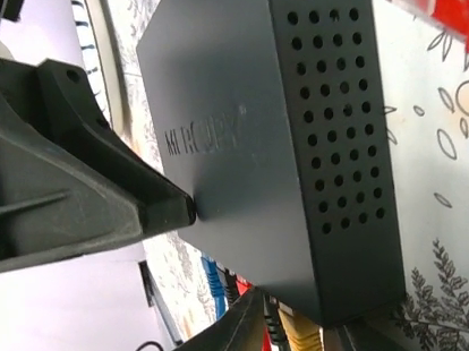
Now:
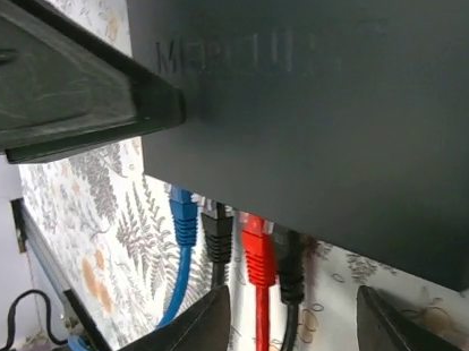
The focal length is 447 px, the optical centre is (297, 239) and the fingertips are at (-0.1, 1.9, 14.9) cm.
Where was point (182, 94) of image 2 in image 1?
[189, 197]
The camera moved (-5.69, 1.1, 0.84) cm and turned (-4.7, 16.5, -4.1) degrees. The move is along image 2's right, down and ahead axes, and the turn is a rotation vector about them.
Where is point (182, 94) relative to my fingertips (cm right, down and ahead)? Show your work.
Match in image 1: (189, 197)
Lens distortion: small
Without the rotation = (189, 197) rotated by (4.7, -16.5, 4.1) degrees = (41, 138)
Shift in x = 41 − 182 = -141 px
Pixels from centre = 41 − 297 = -256 px
Depth = (focal length × move right − pixels from centre × move ahead) / shift = (447 × (-5.69) − (-256) × 0.84) / (-141) = (-2543.43 − (-215.04)) / (-141) = -2328.39 / (-141) = 16.5 cm
Right of the camera = (x − centre x) × depth / focal length = (182 − 297) × 16.5 / 447 = -4.2 cm
Down from the camera = (y − centre y) × depth / focal length = (94 − 239) × 16.5 / 447 = -5.4 cm
Offset = (right, down, depth) − fingertips = (-4.2, -5.4, 16.5) − (-0.1, 1.9, 14.9) = (-4.1, -7.3, 1.6) cm
If I closed now, would that point be between the fingertips? no
